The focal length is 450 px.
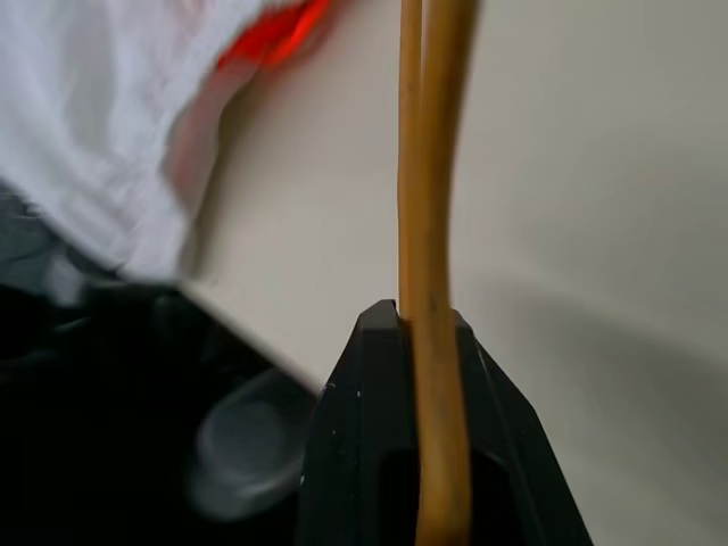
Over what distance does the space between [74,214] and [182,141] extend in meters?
0.067

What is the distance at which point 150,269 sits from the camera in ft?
0.646

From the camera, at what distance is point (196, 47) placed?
0.180 m

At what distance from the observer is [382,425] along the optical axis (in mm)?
60

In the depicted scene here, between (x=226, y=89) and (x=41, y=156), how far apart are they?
0.103m

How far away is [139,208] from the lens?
0.630 ft

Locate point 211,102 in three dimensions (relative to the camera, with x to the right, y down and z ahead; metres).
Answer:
(-0.062, -0.071, 0.187)

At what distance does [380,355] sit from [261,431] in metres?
0.303

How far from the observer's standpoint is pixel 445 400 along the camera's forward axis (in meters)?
0.062

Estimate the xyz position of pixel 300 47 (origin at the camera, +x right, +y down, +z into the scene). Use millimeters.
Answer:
(-24, -91, 180)

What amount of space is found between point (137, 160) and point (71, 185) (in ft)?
0.140

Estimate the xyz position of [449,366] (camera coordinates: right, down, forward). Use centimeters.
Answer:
(1.3, 1.4, 6.5)

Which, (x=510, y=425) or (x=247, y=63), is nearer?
(x=510, y=425)

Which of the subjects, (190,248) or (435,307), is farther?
(190,248)

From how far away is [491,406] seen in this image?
0.063 meters

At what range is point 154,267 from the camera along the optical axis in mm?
196

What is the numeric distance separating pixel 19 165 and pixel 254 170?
0.126m

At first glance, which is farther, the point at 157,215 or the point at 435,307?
the point at 157,215

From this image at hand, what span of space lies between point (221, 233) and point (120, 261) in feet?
0.153

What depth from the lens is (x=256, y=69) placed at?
7.45 inches

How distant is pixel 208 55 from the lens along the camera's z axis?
177mm
